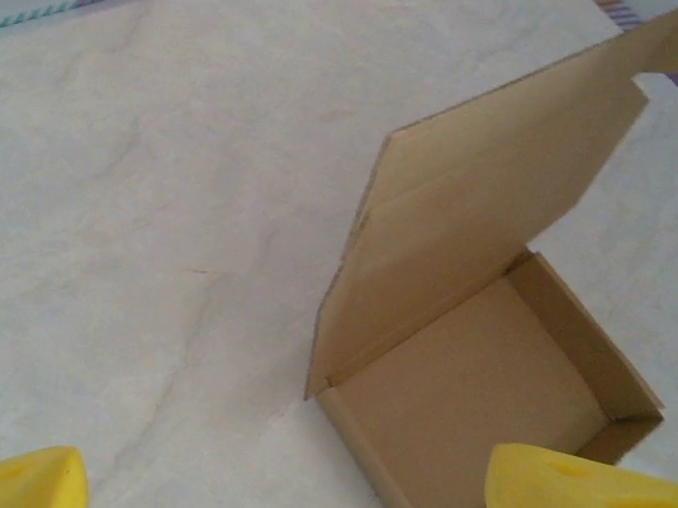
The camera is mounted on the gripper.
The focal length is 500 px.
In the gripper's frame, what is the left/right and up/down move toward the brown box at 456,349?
13.2 cm right and 13.7 cm down
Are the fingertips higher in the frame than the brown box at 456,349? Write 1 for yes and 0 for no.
0
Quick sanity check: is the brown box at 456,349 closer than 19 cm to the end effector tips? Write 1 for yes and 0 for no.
0
